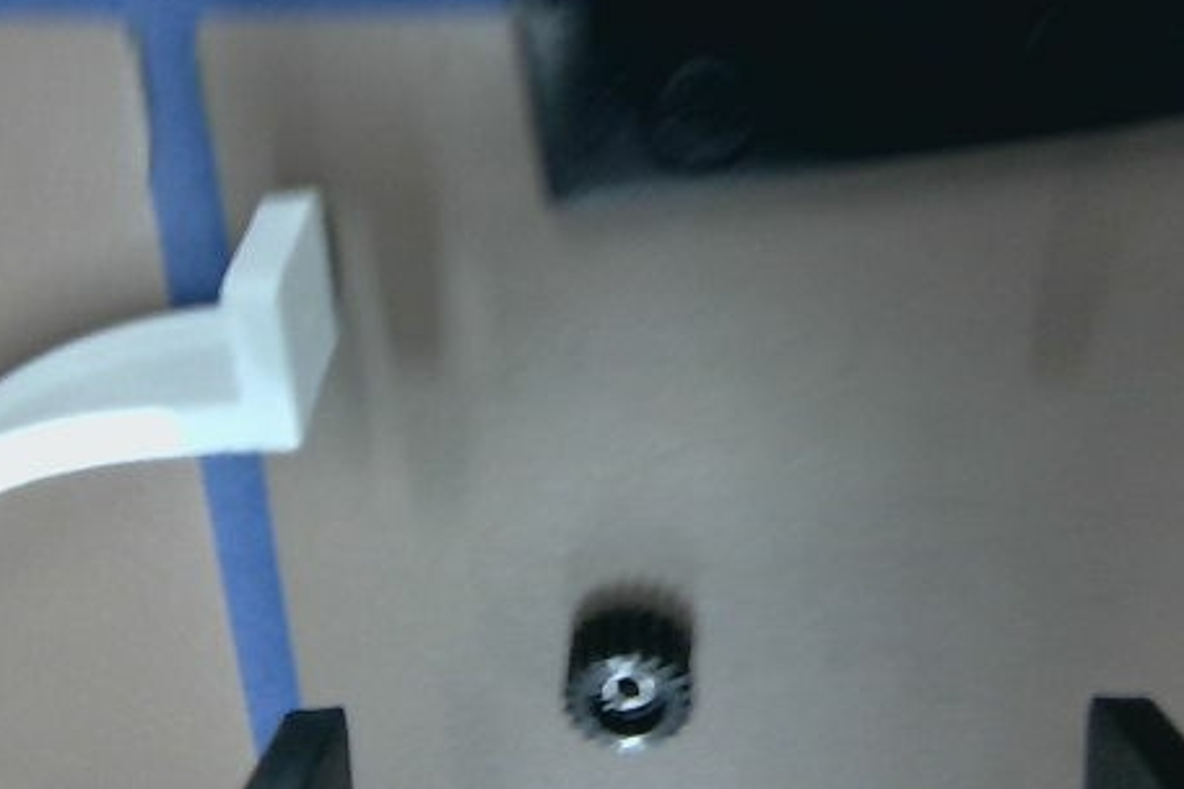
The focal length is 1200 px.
How wide is the gear at [629, 650] where the fingers would close on it?
roughly 21mm
What is the distance between the camera and the gear at [629, 650]?
roughly 197mm
